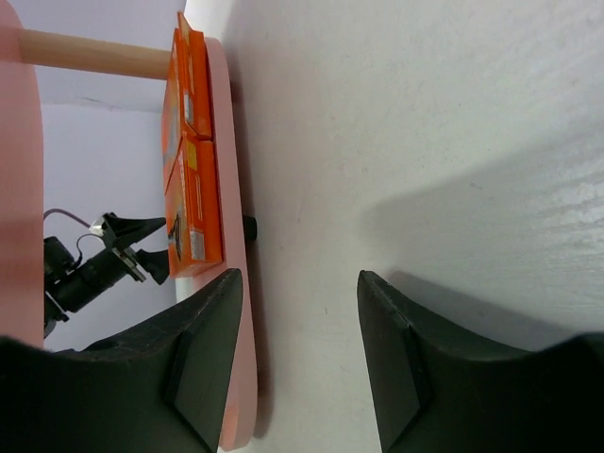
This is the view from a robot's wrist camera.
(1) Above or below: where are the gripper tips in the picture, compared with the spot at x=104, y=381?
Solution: above
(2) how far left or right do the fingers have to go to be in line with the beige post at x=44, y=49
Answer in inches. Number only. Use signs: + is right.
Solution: -8.9
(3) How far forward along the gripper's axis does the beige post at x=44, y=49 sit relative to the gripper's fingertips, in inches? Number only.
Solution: 9.8
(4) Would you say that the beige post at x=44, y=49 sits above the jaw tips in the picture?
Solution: yes
